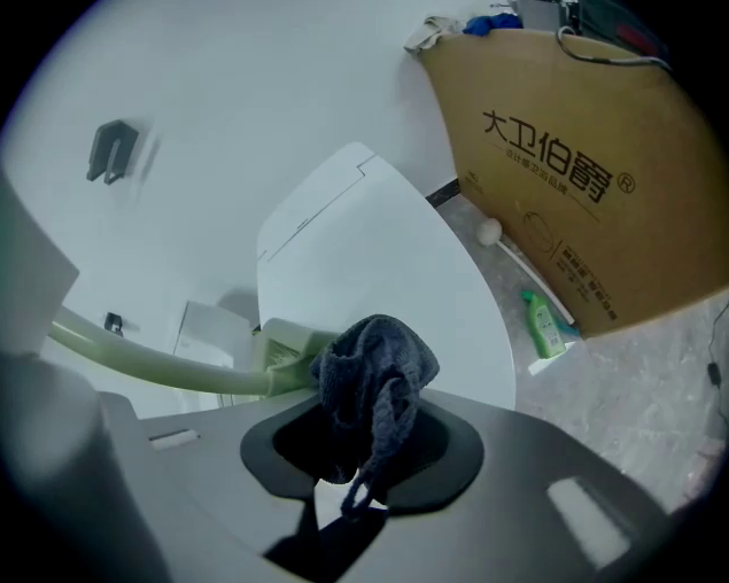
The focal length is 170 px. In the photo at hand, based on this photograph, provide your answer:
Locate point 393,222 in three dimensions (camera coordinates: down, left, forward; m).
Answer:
(-0.100, -0.041, 0.236)

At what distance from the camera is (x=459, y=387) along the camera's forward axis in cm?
14.0

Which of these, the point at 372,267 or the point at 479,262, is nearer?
the point at 372,267

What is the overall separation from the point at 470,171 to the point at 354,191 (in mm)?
547

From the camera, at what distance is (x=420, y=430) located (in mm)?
64

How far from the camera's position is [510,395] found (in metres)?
0.112

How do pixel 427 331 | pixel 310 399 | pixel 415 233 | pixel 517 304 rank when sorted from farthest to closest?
pixel 517 304
pixel 415 233
pixel 427 331
pixel 310 399

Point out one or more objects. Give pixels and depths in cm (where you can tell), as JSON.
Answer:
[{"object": "bunched dark blue-grey cloth", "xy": [373, 373], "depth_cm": 8.2}, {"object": "handle", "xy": [146, 362]}]

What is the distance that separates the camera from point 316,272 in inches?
11.46

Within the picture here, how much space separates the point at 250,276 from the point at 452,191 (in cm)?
107.7

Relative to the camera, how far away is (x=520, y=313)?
1.509 feet

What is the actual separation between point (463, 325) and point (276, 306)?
32.7cm

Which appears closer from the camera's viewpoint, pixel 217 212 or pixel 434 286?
pixel 434 286

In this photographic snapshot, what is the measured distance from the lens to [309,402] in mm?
71

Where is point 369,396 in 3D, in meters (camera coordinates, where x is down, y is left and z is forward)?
(0.052, -0.002, 0.077)

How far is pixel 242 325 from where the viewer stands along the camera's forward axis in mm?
706

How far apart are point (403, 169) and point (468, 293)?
0.633 meters

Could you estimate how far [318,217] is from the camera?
0.336 meters
